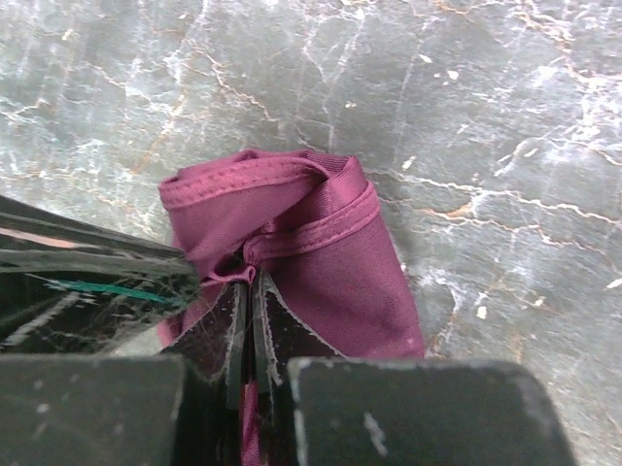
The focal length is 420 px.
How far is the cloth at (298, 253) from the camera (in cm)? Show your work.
Physical size ≈ 6.4 cm
Endpoints: (184, 253), (395, 254)
Apparent size = √((395 − 184)² + (254 − 253)²) = 211 px
Depth = focal length × physical size / apparent size = 420 × 6.4 / 211 = 12.7 cm
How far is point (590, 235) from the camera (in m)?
0.121
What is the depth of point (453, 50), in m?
0.138
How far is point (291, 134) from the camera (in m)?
0.161
